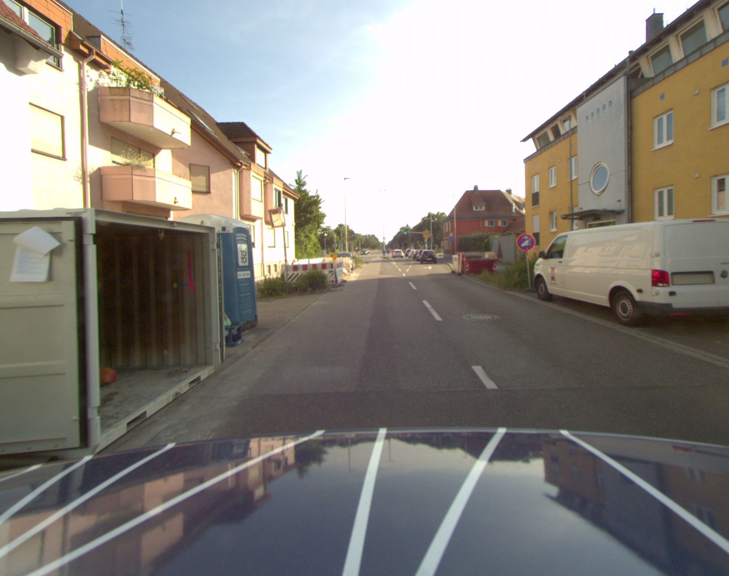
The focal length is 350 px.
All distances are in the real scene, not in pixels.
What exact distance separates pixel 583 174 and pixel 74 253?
65.1 feet

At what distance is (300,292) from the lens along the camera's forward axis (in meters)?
13.2

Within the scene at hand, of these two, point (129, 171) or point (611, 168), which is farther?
point (611, 168)

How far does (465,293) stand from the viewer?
12.6 meters

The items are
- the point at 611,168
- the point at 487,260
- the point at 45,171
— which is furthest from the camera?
the point at 487,260

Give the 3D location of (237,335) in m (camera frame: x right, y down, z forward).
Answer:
(-2.12, 0.78, 6.21)

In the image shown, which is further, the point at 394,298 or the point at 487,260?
the point at 487,260

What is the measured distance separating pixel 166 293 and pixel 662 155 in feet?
53.8

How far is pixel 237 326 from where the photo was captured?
6.94 m

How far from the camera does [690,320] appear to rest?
17.7ft

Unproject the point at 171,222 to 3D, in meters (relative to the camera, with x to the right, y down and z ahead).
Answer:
(-8.93, -3.13, 16.78)

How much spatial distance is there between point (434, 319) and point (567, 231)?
1557 cm

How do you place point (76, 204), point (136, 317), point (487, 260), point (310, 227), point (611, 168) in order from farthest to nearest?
point (310, 227) → point (487, 260) → point (611, 168) → point (76, 204) → point (136, 317)

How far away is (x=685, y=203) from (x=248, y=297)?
1447 cm

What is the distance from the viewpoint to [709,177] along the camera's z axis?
10.4 m

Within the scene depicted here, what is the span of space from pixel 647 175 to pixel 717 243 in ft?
32.9

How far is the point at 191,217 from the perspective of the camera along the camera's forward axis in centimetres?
1735

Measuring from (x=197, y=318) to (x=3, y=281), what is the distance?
6.94ft

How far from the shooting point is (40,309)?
2.66 meters

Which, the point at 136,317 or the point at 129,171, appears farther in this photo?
the point at 129,171

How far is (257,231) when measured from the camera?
2213 cm

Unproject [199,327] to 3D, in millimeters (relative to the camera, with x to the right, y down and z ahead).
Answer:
(-2054, 472, 4638)

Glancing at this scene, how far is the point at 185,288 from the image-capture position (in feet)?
15.4
